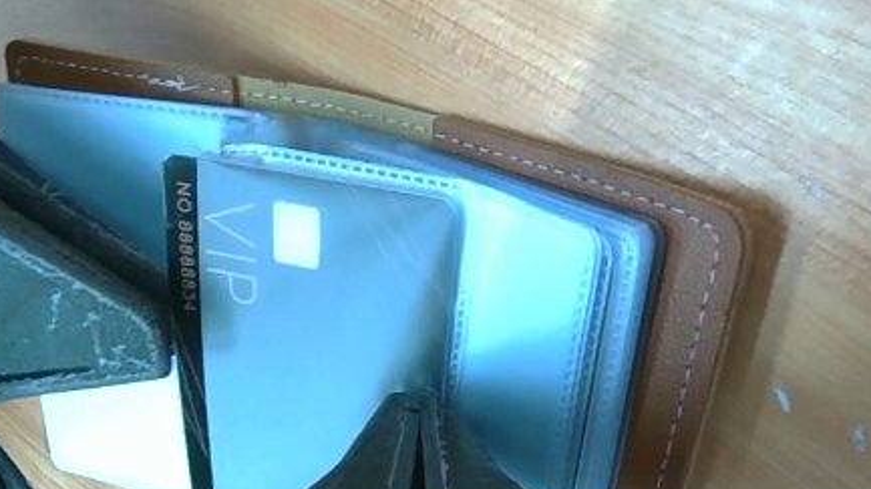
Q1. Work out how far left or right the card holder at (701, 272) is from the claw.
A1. right 0.043 m

